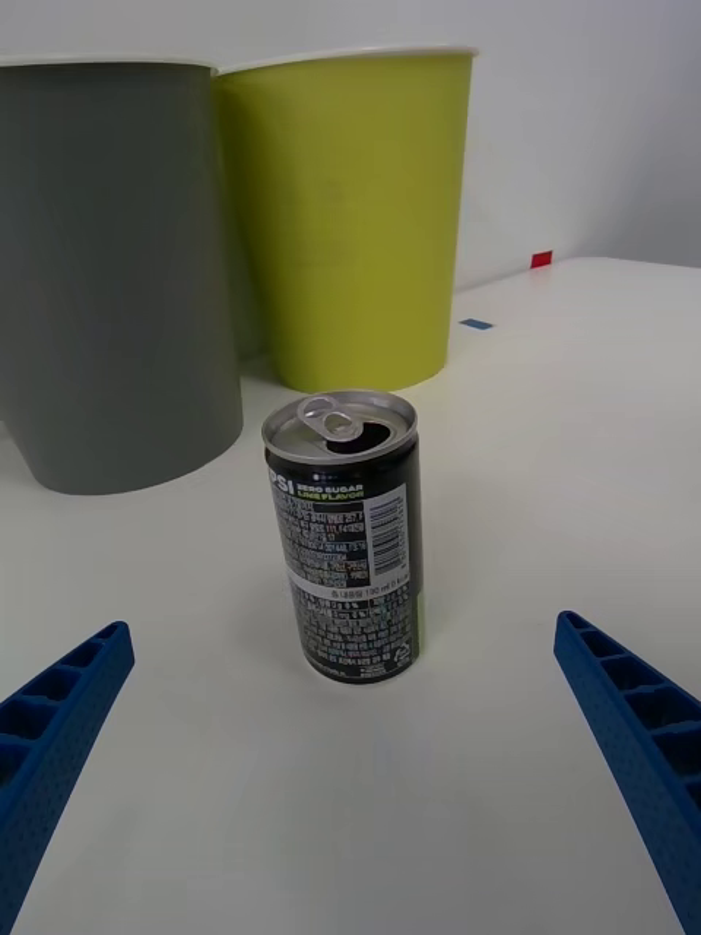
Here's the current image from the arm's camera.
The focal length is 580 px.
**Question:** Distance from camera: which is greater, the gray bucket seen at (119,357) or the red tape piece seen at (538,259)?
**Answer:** red tape piece

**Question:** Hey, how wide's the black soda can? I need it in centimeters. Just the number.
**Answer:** 4.8

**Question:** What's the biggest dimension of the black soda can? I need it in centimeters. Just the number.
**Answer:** 11.1

